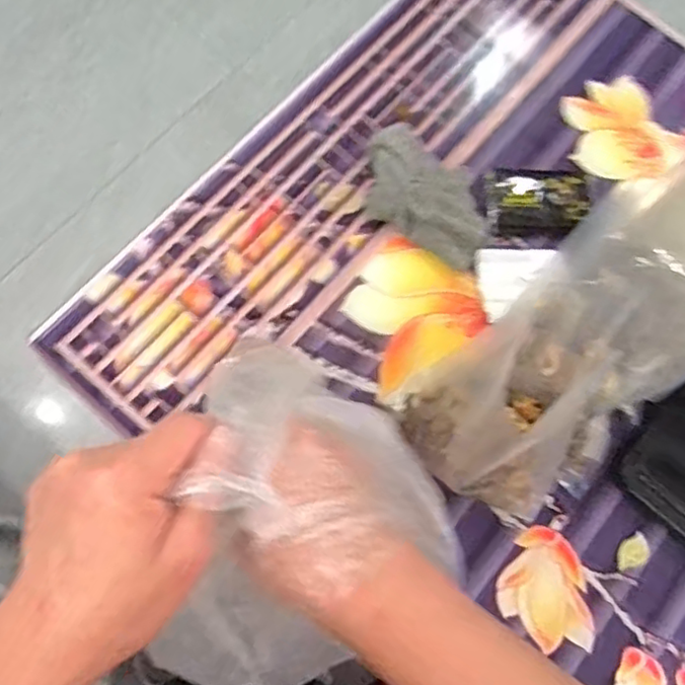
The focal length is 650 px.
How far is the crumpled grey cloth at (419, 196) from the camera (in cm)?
71.0
